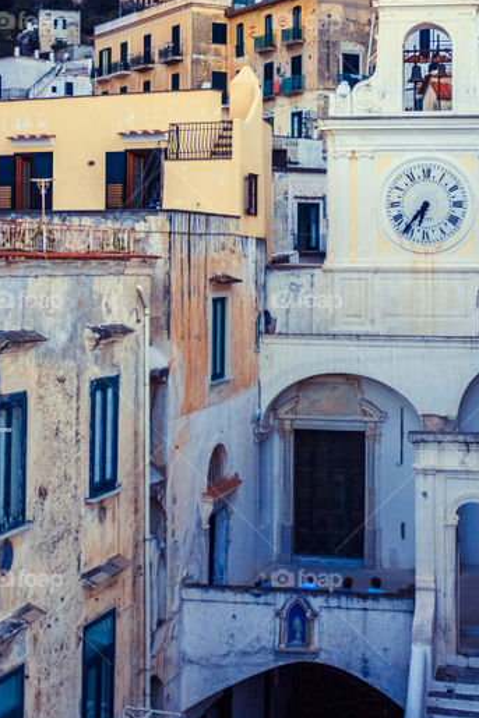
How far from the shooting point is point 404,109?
30042mm

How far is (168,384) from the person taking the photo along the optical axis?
22.9 metres

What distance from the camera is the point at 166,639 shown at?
2338cm

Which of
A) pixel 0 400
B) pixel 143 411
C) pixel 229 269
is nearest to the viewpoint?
pixel 0 400

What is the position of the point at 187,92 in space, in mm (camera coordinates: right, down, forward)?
(-1342, -6935, 32215)

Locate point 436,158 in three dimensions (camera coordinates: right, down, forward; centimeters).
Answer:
(471, -482, 2995)

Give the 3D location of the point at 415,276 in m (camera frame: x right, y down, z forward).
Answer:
(4.18, -1.99, 30.06)

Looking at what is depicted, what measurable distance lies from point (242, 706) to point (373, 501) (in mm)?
6127

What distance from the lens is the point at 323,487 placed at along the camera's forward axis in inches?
1257

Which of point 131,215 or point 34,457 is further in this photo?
point 131,215

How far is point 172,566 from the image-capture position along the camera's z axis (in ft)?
77.8

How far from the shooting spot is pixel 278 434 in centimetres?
3163

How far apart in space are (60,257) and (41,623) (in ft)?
16.5

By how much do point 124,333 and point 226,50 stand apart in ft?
118

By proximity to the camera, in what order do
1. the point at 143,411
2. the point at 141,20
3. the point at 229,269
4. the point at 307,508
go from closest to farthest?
the point at 143,411 → the point at 229,269 → the point at 307,508 → the point at 141,20

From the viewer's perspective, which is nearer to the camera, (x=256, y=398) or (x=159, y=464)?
(x=159, y=464)

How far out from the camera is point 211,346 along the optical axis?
26.0 m

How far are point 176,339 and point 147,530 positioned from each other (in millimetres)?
3619

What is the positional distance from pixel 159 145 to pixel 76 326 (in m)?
14.8

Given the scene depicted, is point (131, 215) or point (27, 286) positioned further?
point (131, 215)

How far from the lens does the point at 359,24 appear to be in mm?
50567

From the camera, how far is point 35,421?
17.3 meters

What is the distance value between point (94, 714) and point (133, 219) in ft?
27.1
